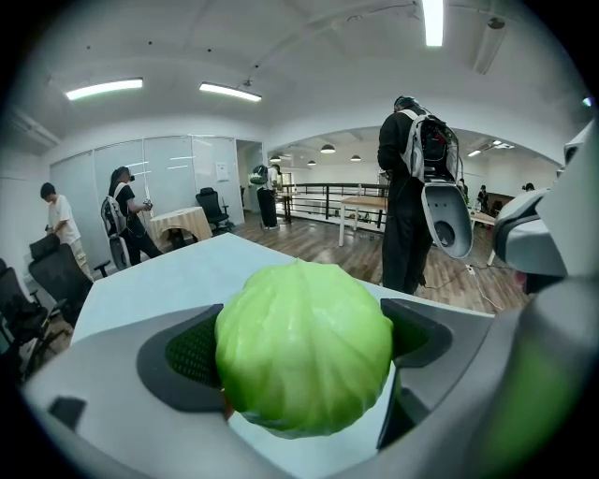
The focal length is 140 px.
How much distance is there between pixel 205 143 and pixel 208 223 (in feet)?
5.721

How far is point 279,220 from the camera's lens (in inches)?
146.88

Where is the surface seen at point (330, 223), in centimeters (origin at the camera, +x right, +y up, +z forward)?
(72.4, 35.2, 336.2)

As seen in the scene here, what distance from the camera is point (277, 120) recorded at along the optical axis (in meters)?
3.023

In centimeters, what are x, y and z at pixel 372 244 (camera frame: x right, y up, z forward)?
(119.4, -11.8, 222.6)

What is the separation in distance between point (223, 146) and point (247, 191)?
176.7cm

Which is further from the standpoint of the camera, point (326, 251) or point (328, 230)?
point (328, 230)

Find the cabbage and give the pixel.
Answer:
(304, 348)

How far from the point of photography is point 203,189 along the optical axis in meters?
2.497

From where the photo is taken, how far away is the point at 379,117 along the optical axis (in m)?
1.877

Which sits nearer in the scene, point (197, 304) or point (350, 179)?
point (197, 304)

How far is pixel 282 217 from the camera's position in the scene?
154.76 inches

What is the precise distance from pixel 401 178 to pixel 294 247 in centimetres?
178.0

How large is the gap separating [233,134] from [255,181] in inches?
61.25

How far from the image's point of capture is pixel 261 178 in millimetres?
2527

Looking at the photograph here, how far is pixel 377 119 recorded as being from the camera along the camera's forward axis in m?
1.914

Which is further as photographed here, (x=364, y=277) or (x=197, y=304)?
(x=364, y=277)

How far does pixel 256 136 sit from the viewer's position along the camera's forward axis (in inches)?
126.17
